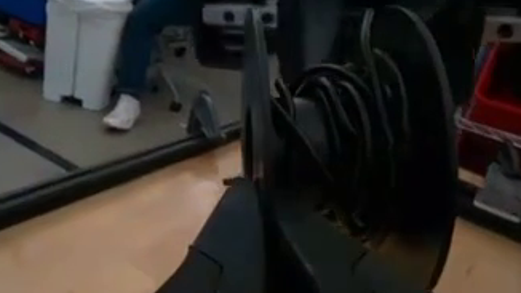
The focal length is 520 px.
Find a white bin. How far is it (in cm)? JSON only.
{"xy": [88, 5], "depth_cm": 256.0}
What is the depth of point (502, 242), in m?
0.550
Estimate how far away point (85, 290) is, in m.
0.350
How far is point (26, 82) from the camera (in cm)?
303.3
